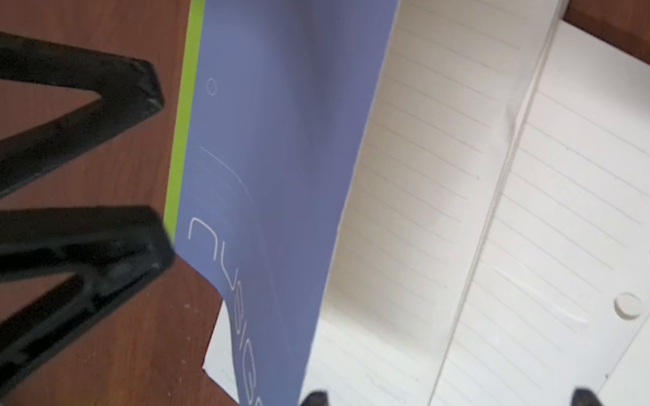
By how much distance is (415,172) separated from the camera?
0.18 metres

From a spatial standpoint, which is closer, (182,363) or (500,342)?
(500,342)

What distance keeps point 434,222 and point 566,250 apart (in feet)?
0.16

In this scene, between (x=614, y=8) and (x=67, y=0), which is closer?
(x=614, y=8)

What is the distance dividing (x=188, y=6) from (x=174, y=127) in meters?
0.05

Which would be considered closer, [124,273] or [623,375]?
[124,273]

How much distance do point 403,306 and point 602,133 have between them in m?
0.10

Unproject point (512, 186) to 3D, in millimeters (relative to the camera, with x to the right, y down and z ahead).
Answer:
(61, -5, 159)

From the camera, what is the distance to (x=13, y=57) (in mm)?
162

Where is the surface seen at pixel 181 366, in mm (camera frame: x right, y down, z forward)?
(-68, 76, 304)

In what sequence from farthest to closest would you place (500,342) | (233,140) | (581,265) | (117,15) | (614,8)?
(117,15)
(233,140)
(500,342)
(581,265)
(614,8)

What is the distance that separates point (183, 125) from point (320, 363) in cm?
11.5

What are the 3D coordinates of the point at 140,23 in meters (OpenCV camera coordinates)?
(-0.079, -0.077, 0.252)

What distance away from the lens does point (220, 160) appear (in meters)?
0.24

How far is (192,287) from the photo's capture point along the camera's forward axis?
28.1cm

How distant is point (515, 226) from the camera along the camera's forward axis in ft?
0.53

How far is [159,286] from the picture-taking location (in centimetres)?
29.8

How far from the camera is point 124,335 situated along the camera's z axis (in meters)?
0.33

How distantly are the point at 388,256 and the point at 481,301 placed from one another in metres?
0.04

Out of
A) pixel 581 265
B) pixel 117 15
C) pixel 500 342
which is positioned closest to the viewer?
pixel 581 265

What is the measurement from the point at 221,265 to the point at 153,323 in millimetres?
73

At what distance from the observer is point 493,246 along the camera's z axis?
0.554 feet

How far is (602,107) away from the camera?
13.4 cm
